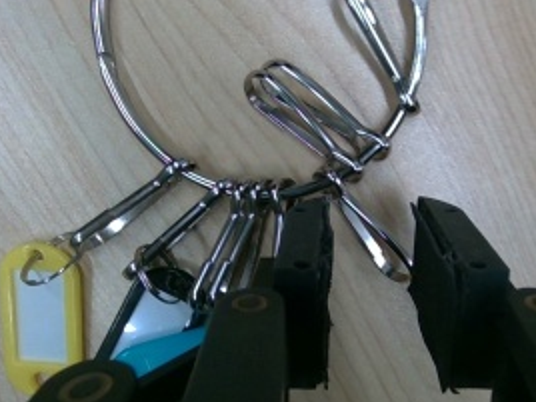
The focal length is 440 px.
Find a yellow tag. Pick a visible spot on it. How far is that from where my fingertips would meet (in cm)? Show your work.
Where the fingertips would meet: at (369, 231), depth: about 11.2 cm
Yellow tag: at (37, 317), depth: about 12.0 cm
Ahead = object depth - fingertip depth = 12.0 - 11.2 = 0.8 cm
Right of the fingertips: about -9.2 cm
Down from the fingertips: about 2.5 cm
Total distance = sqrt(ahead^2 + right^2 + down^2) = sqrt(0.8^2 + (-9.2)^2 + 2.5^2) = 9.6 cm
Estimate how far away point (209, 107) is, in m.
0.116
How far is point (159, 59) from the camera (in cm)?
11.4
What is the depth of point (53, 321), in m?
0.121
